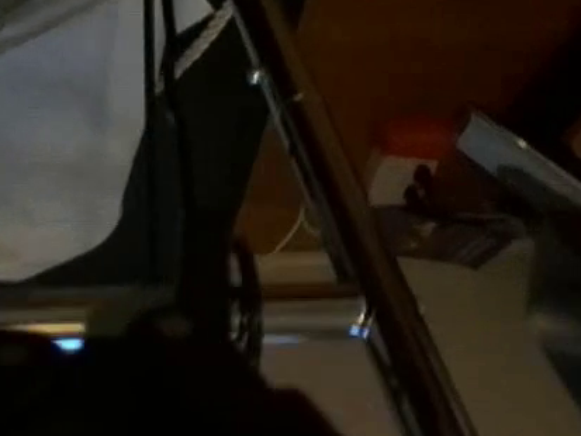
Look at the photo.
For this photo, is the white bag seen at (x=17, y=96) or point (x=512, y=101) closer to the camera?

The white bag seen at (x=17, y=96), I think.

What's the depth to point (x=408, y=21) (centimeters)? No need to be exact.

Approximately 145 centimeters.

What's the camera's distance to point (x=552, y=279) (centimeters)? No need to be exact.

16 centimeters, roughly.

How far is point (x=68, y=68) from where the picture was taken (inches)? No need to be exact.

Looks like 27 inches.

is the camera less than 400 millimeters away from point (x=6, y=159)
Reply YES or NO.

NO

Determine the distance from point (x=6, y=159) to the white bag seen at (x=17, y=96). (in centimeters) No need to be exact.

That's roughly 6 centimeters.

